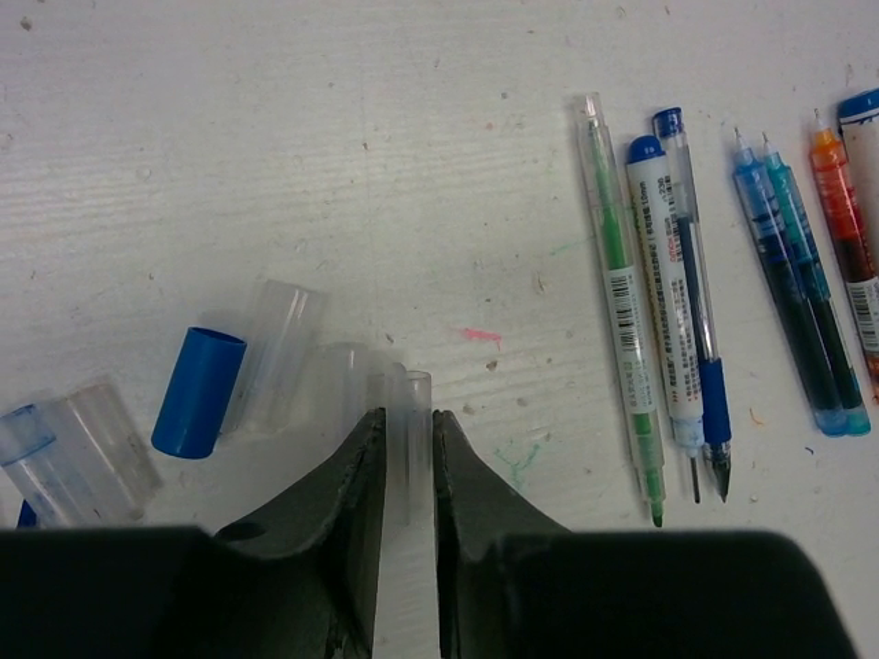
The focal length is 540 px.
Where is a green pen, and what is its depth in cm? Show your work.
Position in the image: (624, 288)
Endpoints: (589, 94), (662, 517)
Apparent size = sqrt((662 - 589)**2 + (517 - 94)**2) = 429 px
True size ~ 14.1 cm
Depth = focal length * true size / apparent size = 540 * 14.1 / 429 = 17.7 cm
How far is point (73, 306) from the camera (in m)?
0.131
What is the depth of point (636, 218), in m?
0.172
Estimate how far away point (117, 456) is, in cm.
13.7
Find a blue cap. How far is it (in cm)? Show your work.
Position in the image: (209, 363)
Endpoints: (178, 456), (218, 333)
Apparent size = sqrt((218 - 178)**2 + (456 - 333)**2) = 129 px
True size ~ 3.1 cm
Depth = focal length * true size / apparent size = 540 * 3.1 / 129 = 13.0 cm
